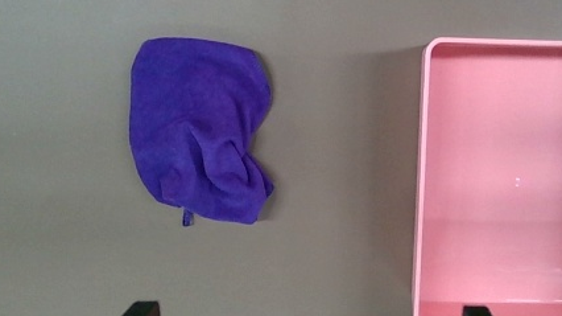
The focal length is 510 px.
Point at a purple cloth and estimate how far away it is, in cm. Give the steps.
Pixel: (198, 90)
Opposite edges: (199, 40), (201, 216)
Span in the image = √((201 - 199)² + (216 - 40)²) = 176 px
Physical span ≈ 18.9 cm
Depth = focal length · physical span / span in the image = 510 · 18.9 / 176 = 54.8 cm
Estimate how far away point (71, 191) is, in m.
0.588
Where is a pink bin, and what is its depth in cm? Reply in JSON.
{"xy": [553, 139], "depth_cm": 56.3}
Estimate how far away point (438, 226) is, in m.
0.587
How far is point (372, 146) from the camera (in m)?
0.570
